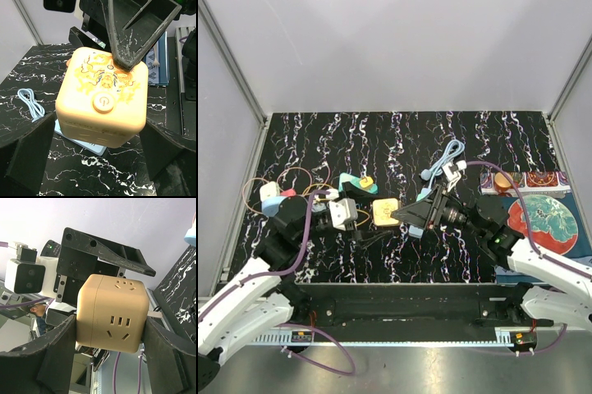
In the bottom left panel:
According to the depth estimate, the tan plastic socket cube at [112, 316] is 12.6 centimeters from the camera.
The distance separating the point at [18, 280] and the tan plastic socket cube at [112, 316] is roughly 14.2 centimeters.
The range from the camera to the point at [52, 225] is 65.6 centimeters.
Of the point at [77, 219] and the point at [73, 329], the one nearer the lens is the point at [73, 329].
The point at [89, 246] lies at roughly 18.9 centimeters from the camera.
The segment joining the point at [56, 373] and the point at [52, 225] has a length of 66.8 centimeters.
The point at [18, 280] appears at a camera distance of 20.7 centimeters.
